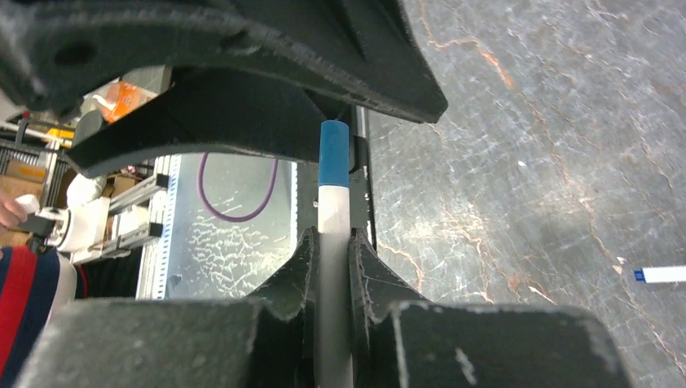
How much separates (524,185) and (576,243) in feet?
0.21

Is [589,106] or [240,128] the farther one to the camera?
[589,106]

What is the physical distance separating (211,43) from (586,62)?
0.34 m

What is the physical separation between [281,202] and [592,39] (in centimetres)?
39.3

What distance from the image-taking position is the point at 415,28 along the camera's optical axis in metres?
0.43

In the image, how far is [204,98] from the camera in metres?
0.15

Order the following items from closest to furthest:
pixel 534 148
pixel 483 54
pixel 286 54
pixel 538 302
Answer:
pixel 286 54
pixel 538 302
pixel 534 148
pixel 483 54

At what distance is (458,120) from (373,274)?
0.31 m

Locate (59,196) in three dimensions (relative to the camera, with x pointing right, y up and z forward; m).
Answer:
(-2.476, -0.021, 3.028)

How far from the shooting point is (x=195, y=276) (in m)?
0.60

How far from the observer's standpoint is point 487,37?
0.37m

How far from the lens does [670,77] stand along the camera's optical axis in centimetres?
26.7

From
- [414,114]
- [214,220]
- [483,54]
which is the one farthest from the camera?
[214,220]

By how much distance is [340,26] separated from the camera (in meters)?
0.11

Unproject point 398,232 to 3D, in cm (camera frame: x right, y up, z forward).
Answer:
(6.0, -4.1, 38.0)

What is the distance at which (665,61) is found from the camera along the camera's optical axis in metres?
0.27

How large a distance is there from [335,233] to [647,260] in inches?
9.87

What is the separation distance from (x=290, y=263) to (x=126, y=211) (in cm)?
87.7

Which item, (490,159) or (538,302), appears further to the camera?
(490,159)

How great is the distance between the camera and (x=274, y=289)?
82 millimetres

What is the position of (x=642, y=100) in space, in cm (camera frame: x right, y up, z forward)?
(23.4, 7.3, 27.4)

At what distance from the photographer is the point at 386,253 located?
383 mm

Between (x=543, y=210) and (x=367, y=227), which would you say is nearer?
(x=543, y=210)
